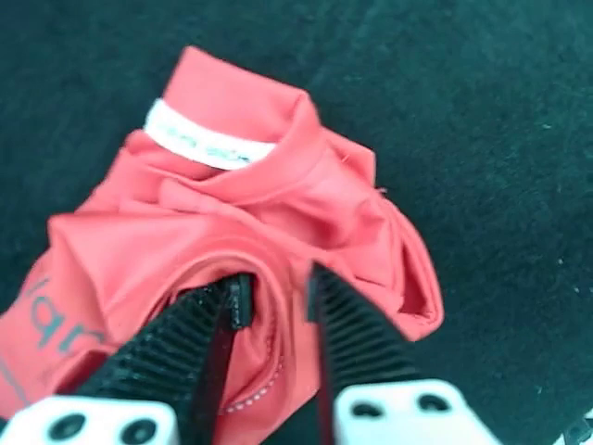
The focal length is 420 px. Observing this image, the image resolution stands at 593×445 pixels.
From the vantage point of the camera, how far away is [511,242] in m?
0.15

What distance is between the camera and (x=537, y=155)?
141 millimetres

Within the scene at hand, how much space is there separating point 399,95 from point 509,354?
0.347ft

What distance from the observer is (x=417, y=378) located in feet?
0.27

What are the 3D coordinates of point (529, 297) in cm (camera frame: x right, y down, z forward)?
(8.9, 2.9, 15.5)

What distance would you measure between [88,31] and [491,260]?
0.16 meters

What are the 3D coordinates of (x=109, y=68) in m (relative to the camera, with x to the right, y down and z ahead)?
(-0.058, -0.049, 0.140)

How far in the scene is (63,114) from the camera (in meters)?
0.14

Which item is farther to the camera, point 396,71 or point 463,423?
point 396,71

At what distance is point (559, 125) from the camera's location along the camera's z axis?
13.9cm

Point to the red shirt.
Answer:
(278, 204)

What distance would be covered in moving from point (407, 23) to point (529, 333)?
120 mm

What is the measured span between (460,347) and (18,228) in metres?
0.17

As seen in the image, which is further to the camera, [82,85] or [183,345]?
[82,85]

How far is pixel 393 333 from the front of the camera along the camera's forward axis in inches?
3.84

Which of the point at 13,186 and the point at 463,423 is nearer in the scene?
the point at 463,423

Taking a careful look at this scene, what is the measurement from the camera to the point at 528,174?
0.469 feet

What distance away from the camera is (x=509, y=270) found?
152mm
